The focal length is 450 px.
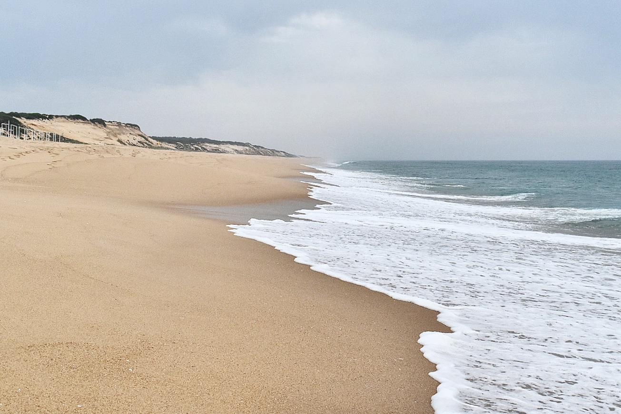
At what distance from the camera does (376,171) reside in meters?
52.0

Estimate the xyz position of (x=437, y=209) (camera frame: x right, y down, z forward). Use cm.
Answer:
(396, 8, 1407)

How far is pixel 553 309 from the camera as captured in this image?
15.2ft

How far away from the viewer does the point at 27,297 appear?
3.39 meters

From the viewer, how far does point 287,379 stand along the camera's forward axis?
2801mm

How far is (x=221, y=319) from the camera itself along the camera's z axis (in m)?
3.63

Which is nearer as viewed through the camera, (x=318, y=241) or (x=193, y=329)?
(x=193, y=329)

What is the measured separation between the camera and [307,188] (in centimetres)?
1866

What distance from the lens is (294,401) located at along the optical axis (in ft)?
8.46

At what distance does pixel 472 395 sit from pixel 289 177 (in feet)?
74.8

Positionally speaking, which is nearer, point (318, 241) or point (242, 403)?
point (242, 403)

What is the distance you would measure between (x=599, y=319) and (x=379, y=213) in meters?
7.69

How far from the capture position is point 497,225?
36.6 feet

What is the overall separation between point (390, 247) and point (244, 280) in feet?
10.7

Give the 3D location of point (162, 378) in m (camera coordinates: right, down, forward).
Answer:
(-0.86, 1.00, 2.61)

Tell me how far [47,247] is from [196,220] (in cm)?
386

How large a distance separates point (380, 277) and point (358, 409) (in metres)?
2.99

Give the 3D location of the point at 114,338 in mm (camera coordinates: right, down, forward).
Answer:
(-1305, 875, 2998)

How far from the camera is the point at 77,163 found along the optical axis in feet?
47.8

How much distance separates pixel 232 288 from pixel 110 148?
815 inches

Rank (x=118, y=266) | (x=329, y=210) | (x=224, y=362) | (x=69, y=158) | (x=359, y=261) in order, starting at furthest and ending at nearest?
(x=69, y=158), (x=329, y=210), (x=359, y=261), (x=118, y=266), (x=224, y=362)

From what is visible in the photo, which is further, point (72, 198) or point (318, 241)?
point (72, 198)

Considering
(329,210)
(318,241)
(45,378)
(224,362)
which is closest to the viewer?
(45,378)
